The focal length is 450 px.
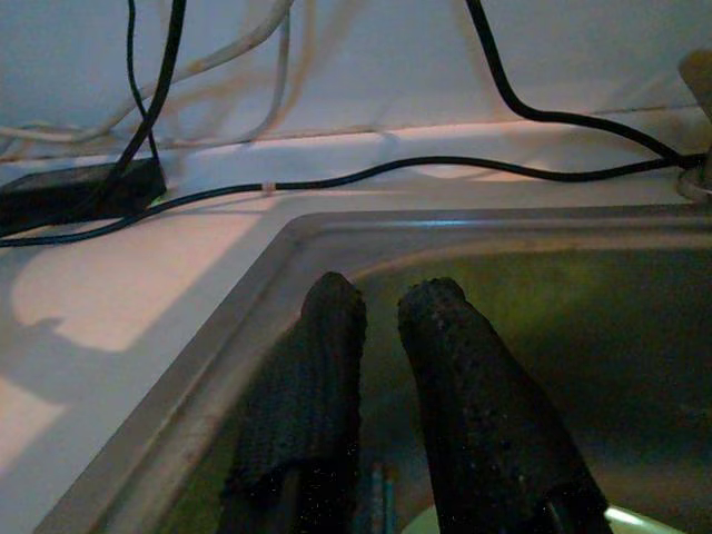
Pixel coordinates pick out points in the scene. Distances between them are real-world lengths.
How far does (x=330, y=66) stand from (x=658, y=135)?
0.221 m

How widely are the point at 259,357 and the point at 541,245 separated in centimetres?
16.1

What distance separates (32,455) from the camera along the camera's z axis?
162 millimetres

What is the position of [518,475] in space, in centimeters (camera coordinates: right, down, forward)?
(2.1, 2.7, 5.6)

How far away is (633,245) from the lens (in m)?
0.234

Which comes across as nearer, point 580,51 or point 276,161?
point 580,51

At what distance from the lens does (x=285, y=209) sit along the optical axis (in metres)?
0.326

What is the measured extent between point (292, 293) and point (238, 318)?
1.20 inches

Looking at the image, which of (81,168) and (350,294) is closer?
(350,294)

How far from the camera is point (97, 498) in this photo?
0.451 ft

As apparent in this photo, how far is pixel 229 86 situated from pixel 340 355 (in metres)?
0.320

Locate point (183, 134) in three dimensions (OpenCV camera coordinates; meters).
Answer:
(-0.144, -0.110, 0.377)

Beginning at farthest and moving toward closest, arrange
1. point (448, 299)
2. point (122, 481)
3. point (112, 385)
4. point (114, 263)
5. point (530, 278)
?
point (114, 263), point (530, 278), point (112, 385), point (122, 481), point (448, 299)

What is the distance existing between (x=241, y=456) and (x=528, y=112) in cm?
23.4

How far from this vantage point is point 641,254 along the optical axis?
234 mm

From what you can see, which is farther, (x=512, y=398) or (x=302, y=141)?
(x=302, y=141)

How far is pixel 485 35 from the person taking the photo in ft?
0.712

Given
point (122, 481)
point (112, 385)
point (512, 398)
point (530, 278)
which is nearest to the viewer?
point (512, 398)

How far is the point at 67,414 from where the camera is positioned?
17.8cm

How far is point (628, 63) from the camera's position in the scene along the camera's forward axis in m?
0.271

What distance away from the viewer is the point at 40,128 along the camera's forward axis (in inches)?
15.44

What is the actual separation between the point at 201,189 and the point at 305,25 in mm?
157

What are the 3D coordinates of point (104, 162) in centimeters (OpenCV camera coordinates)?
(-21.8, -8.9, 39.0)
